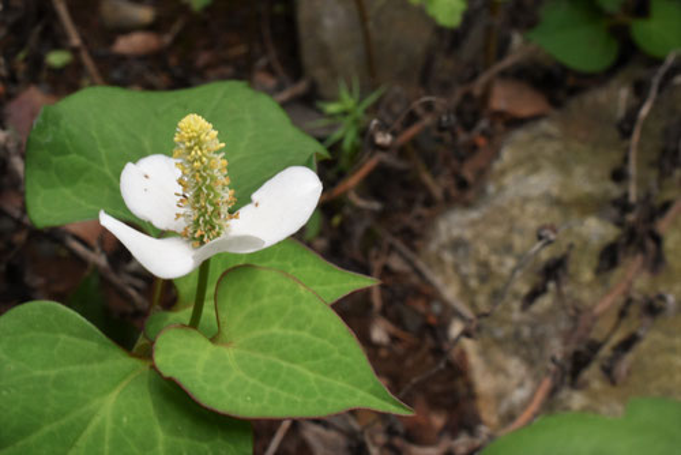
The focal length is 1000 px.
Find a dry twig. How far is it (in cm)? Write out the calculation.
Position in the image: (429, 119)
Edges: (320, 200), (533, 45)
Span in pixels = sqrt((533 - 320)^2 + (200 - 45)^2) = 263 px
True span: about 5.8 cm
Depth = focal length * true span / span in pixels = 1000 * 5.8 / 263 = 22.1 cm
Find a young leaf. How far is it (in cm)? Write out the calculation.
Position in the image: (140, 131)
Edges: (26, 164), (290, 123)
Span in pixels = sqrt((290 - 26)^2 + (164 - 123)^2) = 267 px
True span: about 4.5 cm
Depth = focal length * true span / span in pixels = 1000 * 4.5 / 267 = 16.9 cm
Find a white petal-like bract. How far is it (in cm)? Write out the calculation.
Position in the image: (153, 249)
Edges: (100, 221), (194, 269)
Span in pixels = sqrt((194 - 100)^2 + (269 - 221)^2) = 106 px
True span: about 1.5 cm
Depth = focal length * true span / span in pixels = 1000 * 1.5 / 106 = 14.2 cm
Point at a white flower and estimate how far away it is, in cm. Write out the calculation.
Position in the image: (239, 232)
Edges: (100, 221), (315, 205)
Span in pixels = sqrt((315 - 100)^2 + (221 - 205)^2) = 216 px
True span: about 3.2 cm
Depth = focal length * true span / span in pixels = 1000 * 3.2 / 216 = 14.8 cm
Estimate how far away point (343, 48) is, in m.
0.280
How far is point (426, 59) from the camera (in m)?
0.282
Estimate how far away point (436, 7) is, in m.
0.220
